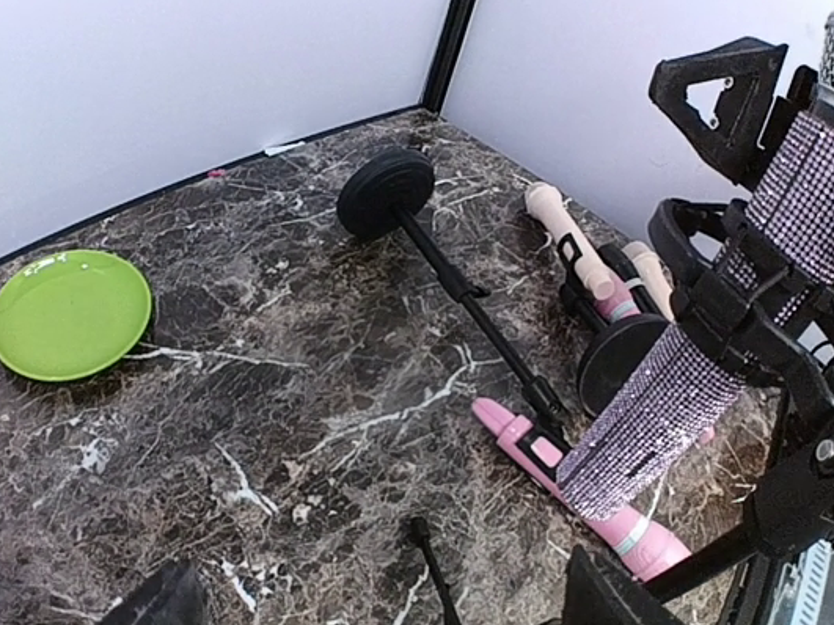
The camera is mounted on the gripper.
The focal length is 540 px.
**In a per-half count of items, which half's total, right or left, does the green plate at column 73, row 313 not add to?
A) right
B) left**
A)

**From which side should air be blown at the green plate at column 73, row 313 to move it away from the photo's middle, right or left?
A) left
B) right**
B)

